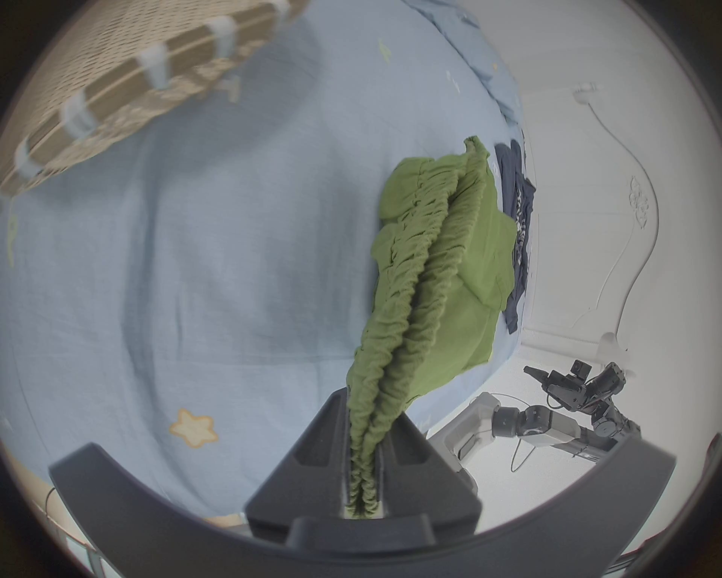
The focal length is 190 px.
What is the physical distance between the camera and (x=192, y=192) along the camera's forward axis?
8.7 centimetres

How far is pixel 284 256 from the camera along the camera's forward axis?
0.423 feet

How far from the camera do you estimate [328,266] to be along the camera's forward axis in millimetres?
150

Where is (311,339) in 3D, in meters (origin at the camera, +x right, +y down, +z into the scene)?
(-0.039, 0.039, 0.148)

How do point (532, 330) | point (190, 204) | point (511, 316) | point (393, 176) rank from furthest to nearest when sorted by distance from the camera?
1. point (532, 330)
2. point (511, 316)
3. point (393, 176)
4. point (190, 204)

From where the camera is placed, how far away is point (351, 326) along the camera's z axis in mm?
170

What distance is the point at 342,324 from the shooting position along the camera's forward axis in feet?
0.539

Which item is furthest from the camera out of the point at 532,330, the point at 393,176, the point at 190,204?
the point at 532,330

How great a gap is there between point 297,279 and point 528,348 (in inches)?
39.53

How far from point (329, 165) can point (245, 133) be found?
6.7cm

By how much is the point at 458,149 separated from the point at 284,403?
40.5 centimetres

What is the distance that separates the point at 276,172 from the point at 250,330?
11.0 cm

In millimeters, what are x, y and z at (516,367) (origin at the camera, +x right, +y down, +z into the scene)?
(688, 344, 688)

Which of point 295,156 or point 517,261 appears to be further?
point 517,261

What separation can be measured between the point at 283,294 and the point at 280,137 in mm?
113

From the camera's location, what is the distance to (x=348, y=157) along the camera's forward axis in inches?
5.74

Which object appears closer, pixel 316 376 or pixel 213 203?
pixel 213 203

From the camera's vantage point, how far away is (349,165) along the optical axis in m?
0.148

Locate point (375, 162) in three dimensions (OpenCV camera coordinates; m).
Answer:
(0.014, -0.119, 0.163)

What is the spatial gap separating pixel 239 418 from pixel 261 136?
0.670 ft

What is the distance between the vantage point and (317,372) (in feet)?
0.508

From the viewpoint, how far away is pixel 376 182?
0.167 metres

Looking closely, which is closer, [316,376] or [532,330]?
[316,376]
